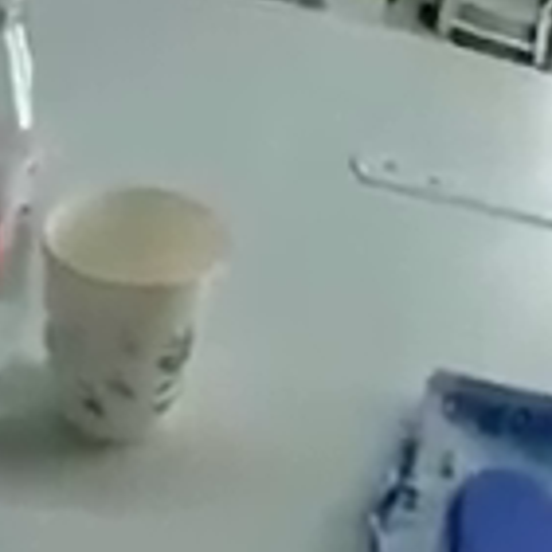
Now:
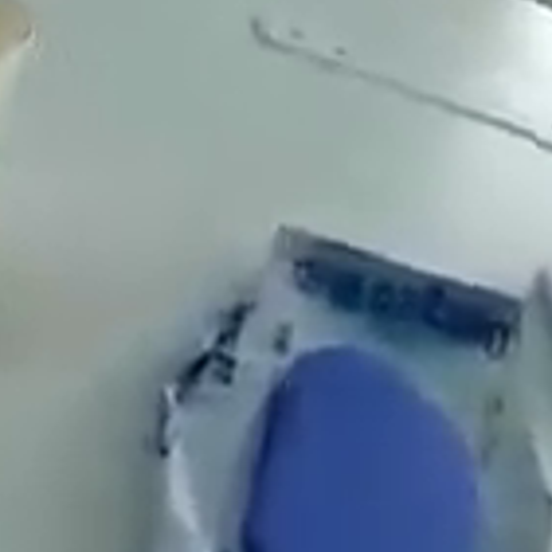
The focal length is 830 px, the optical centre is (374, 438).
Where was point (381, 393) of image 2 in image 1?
[531, 502]
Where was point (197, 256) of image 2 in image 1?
[362, 398]
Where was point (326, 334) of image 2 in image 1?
[481, 457]
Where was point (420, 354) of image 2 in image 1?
out of view
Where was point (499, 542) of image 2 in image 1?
out of view
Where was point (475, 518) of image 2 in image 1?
out of view
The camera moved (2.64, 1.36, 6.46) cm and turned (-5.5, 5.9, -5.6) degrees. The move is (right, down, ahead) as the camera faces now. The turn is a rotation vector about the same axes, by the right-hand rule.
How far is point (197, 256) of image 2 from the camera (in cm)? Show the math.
Same point in image 1: (362, 398)
Lens distortion: too large to triangulate
Estimated depth ≈ 30.0 cm
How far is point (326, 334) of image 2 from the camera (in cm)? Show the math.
Same point in image 1: (481, 457)
Lens distortion: small
With the camera's turn undone = (481, 457) rotated by (5.5, -5.9, 5.6) degrees = (397, 384)
Disparity in x = 397 − 326 = 71 px
Pixels from centre = 397 − 374 = 23 px
Depth = (focal length × move right − pixels from centre × move ahead) / disparity = (830 × 2.64 − 23 × 6.46) / 71 = (2191.2 − 148.58) / 71 = 2042.62 / 71 = 28.8 cm
